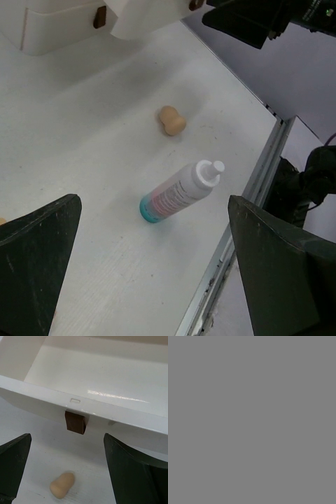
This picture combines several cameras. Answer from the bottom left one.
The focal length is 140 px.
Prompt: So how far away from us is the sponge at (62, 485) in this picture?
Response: I'd say 269 millimeters.

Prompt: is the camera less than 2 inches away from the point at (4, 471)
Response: no

